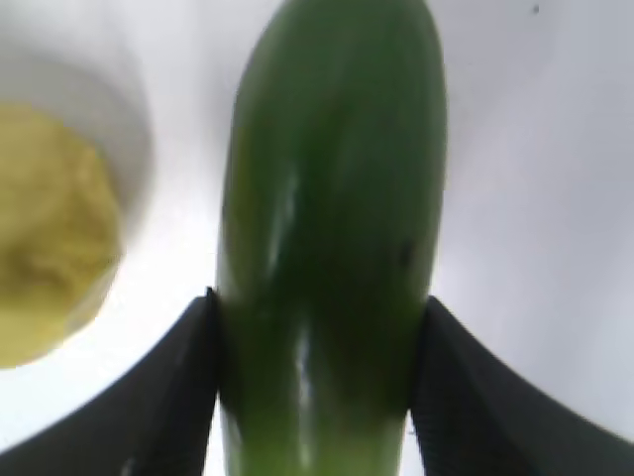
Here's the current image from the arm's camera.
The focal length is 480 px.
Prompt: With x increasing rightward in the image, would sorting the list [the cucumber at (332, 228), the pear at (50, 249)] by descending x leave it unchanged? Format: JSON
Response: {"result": "yes"}

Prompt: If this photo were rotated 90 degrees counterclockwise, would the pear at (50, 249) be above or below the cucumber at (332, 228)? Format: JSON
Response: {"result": "below"}

